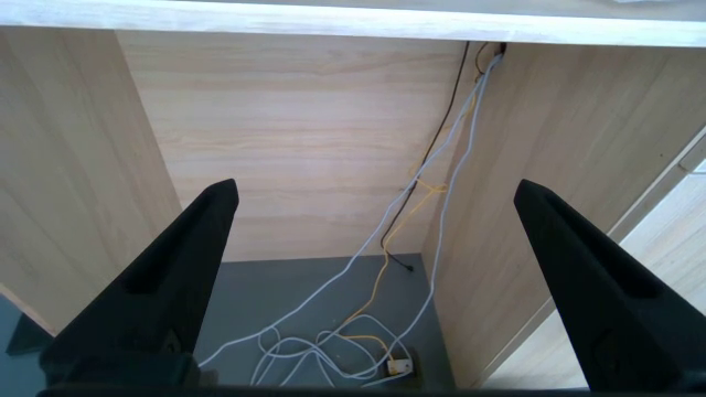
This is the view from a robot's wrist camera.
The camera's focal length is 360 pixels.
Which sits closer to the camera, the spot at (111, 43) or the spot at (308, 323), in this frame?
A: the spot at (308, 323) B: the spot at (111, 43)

B

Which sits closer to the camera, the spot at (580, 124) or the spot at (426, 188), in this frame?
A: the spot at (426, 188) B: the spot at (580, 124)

B

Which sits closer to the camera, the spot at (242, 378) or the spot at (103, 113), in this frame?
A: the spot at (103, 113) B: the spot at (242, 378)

A

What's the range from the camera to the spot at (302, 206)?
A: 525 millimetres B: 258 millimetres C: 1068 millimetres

C

